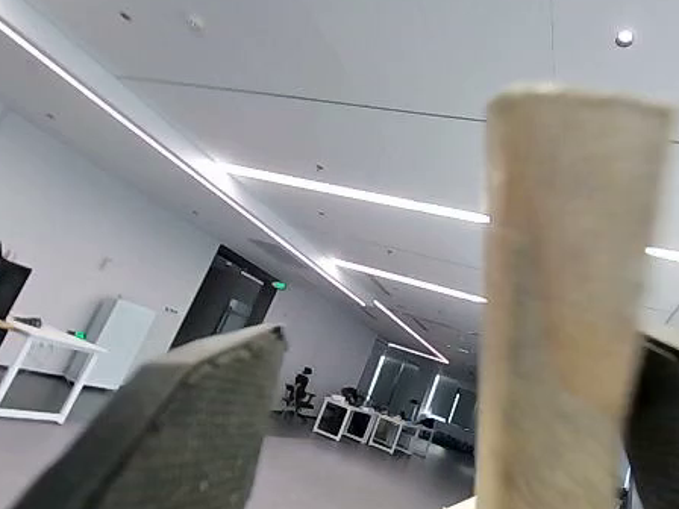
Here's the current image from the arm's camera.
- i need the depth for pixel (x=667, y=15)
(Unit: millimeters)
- 1511 mm
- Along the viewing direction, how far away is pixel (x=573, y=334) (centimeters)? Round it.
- 7 cm
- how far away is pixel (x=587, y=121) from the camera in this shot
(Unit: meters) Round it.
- 0.06 m
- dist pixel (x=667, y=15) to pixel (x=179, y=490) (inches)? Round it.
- 79 in
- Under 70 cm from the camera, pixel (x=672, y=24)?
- No
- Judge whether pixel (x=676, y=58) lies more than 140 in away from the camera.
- No
